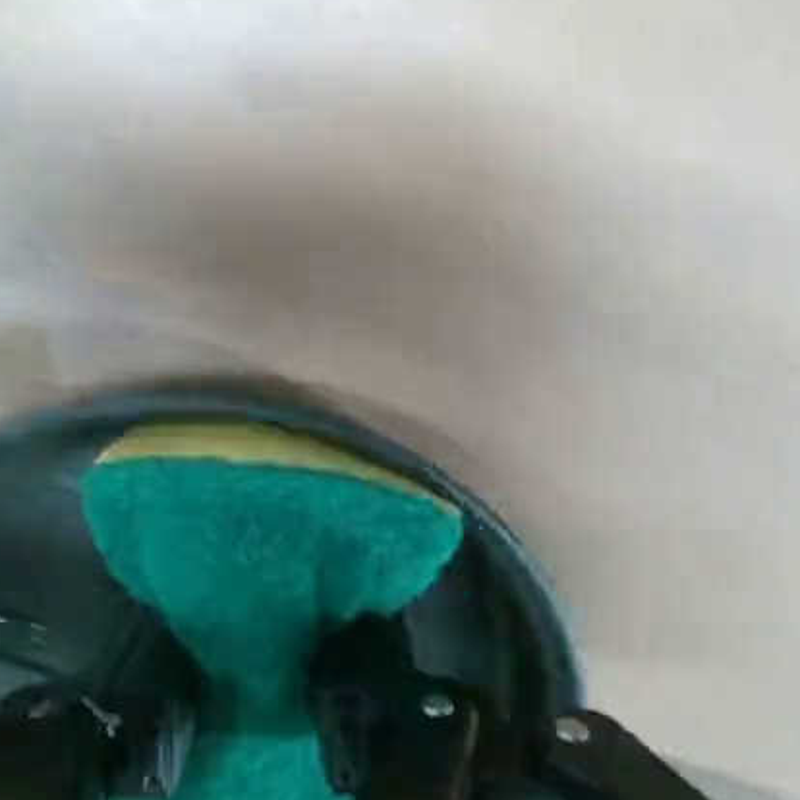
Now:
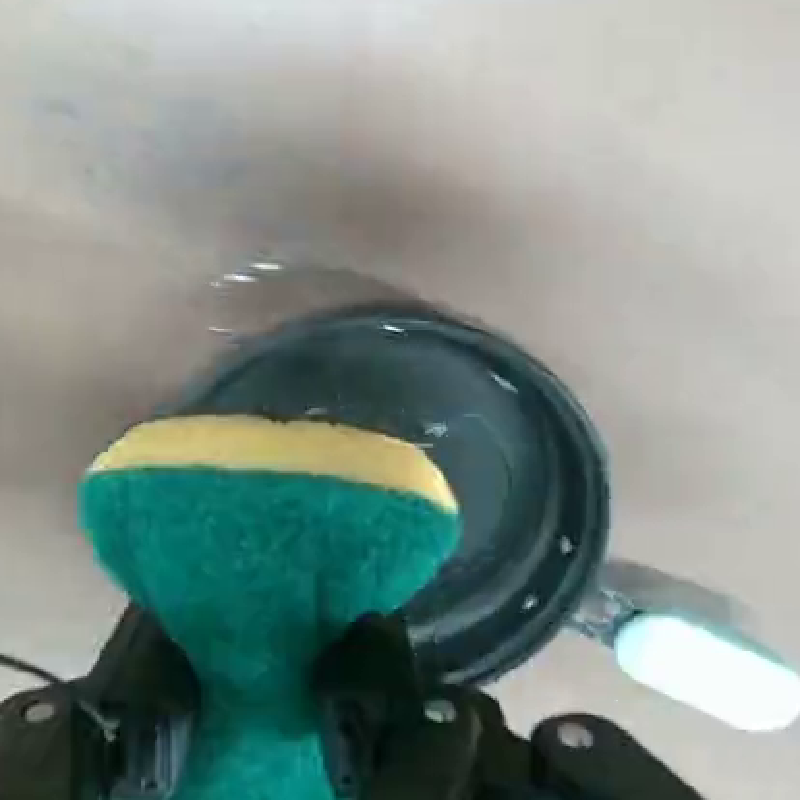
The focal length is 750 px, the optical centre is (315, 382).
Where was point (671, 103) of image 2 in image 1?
[637, 29]
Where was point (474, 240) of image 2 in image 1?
[331, 269]
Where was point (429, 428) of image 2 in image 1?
hidden
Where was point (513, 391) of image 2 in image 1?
hidden
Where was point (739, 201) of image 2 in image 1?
[760, 192]
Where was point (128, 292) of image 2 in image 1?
out of view
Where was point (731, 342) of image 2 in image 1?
[759, 418]
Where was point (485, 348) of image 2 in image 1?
[349, 448]
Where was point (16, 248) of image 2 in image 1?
out of view
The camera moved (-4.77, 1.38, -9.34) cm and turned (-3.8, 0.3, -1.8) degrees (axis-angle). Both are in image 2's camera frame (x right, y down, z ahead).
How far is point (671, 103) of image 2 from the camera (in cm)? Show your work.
In image 1: (637, 29)
Lens distortion: small
Corrected for the turn = (637, 29) rotated by (3.8, -0.3, 1.8) degrees = (655, -22)
Shift in y = -22 − 103 = -125 px
Pixels from centre = -22 − 382 = -404 px
Depth = (focal length × move down − pixels from centre × move ahead) / shift = (750 × 1.38 − (-404) × (-9.34)) / (-125) = (1035 − 3773.36) / (-125) = -2738.36 / (-125) = 21.9 cm
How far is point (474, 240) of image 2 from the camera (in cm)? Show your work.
In image 1: (331, 269)
Lens distortion: small
Corrected for the turn = (331, 269) rotated by (3.8, -0.3, 1.8) degrees = (332, 218)
Shift in x = 332 − 474 = -142 px
Pixels from centre = 332 − 315 = 17 px
Depth = (focal length × move right − pixels from centre × move ahead) / shift = (750 × (-4.77) − 17 × (-9.34)) / (-142) = (-3577.5 − (-158.78)) / (-142) = -3418.72 / (-142) = 24.1 cm
